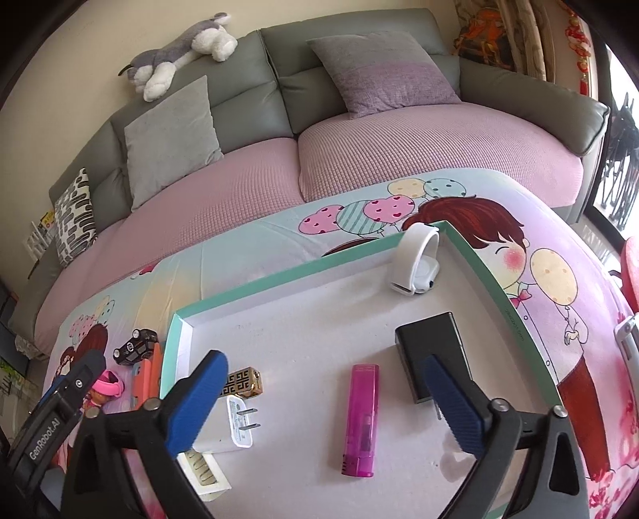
1. How far does point <238, 429> sit from point <483, 353> in m? Roughly is fine.
0.19 m
2. Could you estimate how much farther point <343, 256> is from the camera than point <306, 394> in m? Roughly is fine.
0.05 m
3. Distance of point <238, 429> from the lens in m? Roughly is fine.
0.15 m
4. So how far away from us is point <483, 353> in this picture in m? Roughly is fine.
0.15 m
5. Tell me how far into the scene point <389, 266> sits, measured from the camera. In m, please. Roughly is fine.
0.23 m
6. depth of point <235, 402>
In m, please. Roughly is fine.
0.16 m
